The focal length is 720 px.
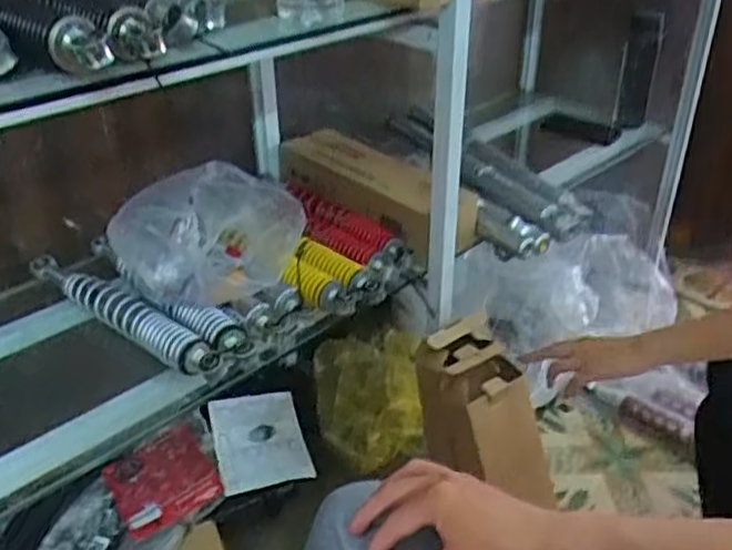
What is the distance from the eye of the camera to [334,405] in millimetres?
1185

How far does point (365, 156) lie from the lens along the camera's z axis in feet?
3.157

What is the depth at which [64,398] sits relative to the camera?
83.3 centimetres

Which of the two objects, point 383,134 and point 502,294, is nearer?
point 383,134

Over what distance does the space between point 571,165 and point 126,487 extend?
823 mm

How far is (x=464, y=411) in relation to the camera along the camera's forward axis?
93.4cm

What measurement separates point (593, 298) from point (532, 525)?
85.1 cm

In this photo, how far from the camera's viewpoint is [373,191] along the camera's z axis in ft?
3.010

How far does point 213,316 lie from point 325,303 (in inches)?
5.40

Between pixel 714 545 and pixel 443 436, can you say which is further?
pixel 443 436

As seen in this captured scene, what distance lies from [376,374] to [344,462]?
0.479ft

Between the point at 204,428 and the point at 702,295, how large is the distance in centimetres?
104.5

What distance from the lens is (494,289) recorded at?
1239 millimetres

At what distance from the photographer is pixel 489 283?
1.223m

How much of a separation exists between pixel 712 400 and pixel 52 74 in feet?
2.712

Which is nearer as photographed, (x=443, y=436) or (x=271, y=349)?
(x=271, y=349)

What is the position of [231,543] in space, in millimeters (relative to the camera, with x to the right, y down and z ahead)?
(-197, 394, 1054)

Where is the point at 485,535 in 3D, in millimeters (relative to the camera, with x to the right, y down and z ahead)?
(79, 171, 475)

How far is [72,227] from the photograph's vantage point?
0.978 metres

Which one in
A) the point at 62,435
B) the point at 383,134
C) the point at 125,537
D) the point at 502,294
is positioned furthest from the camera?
the point at 502,294

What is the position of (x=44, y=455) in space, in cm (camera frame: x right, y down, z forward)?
(-30.2, 17.0, 67.8)

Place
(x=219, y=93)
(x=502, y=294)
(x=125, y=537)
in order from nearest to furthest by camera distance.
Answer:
(x=125, y=537), (x=219, y=93), (x=502, y=294)

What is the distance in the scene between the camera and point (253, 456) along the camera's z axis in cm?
110.4
